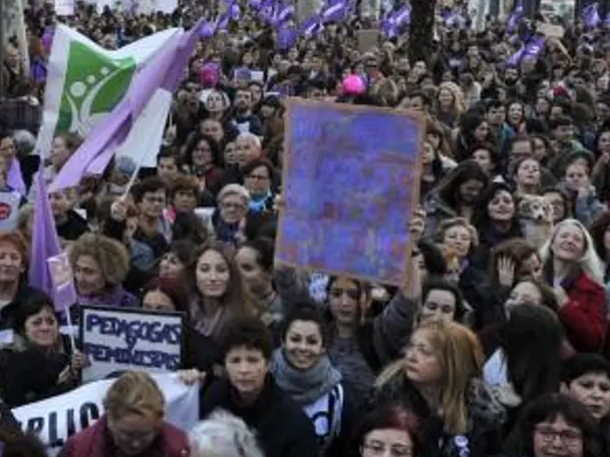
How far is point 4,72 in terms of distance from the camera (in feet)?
55.7

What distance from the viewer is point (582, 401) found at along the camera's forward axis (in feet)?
16.4

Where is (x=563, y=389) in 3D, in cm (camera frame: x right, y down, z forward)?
(89, 57, 523)

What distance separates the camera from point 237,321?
5116mm

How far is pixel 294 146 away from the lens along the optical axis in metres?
6.90

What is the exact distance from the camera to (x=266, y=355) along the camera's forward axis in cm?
498

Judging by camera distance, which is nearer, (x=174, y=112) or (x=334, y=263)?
(x=334, y=263)

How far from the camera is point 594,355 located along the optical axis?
5.21 m

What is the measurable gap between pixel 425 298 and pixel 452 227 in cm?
139

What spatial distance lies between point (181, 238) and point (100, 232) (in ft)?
2.78

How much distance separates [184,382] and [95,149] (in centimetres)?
464

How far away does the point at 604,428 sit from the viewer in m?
4.99

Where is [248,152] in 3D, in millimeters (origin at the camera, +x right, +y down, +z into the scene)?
(-406, -532, 10241)

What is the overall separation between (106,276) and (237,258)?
0.73 m

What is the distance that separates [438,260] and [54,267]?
6.42ft

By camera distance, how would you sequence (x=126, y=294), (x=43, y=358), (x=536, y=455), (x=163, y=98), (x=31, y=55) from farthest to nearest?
(x=31, y=55) → (x=163, y=98) → (x=126, y=294) → (x=43, y=358) → (x=536, y=455)

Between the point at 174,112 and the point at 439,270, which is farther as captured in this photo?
the point at 174,112

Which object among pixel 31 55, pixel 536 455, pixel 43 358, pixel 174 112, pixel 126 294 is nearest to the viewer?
pixel 536 455

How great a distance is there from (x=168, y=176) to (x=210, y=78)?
27.1 feet

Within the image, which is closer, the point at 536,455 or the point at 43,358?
the point at 536,455

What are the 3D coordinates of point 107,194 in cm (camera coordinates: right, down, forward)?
(-128, -23, 936)

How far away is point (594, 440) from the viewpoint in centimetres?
458

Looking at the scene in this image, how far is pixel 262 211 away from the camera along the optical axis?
8896mm
